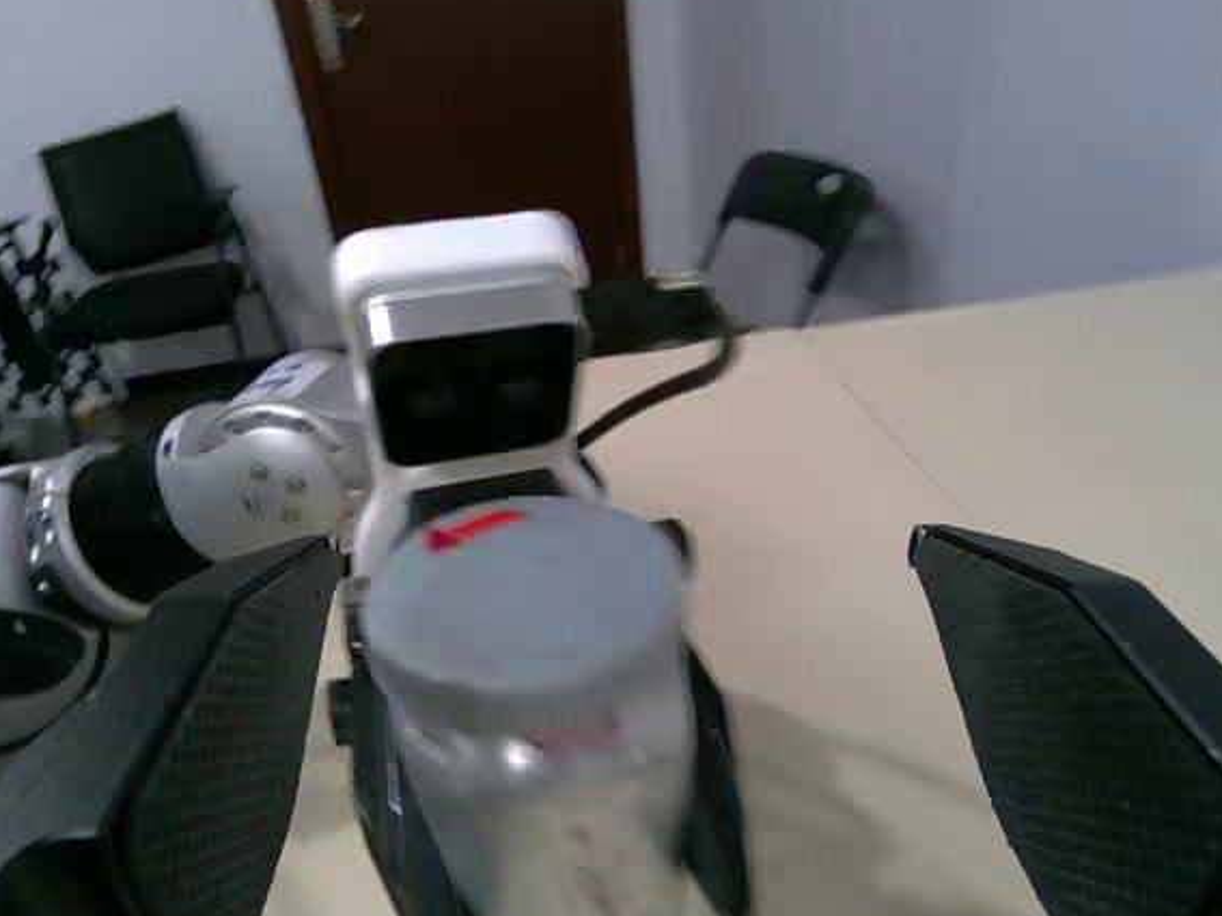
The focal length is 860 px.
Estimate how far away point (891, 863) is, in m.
0.294
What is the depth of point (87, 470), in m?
0.283
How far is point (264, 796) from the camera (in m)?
0.077
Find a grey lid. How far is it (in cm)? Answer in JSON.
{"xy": [514, 628], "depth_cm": 10.6}
